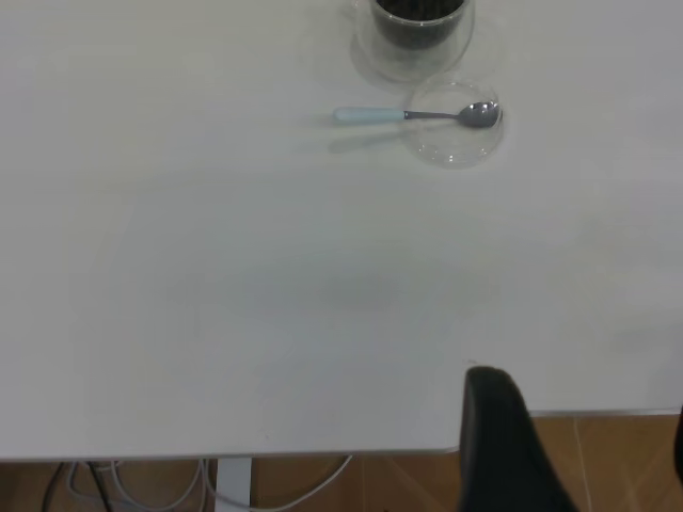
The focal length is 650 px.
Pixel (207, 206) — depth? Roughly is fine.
about 534 mm
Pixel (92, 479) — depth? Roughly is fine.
about 1516 mm
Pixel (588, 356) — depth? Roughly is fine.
about 480 mm
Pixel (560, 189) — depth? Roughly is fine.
about 535 mm
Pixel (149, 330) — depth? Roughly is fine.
about 490 mm
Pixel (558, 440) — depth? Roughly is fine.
about 1424 mm
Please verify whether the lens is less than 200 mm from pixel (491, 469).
yes
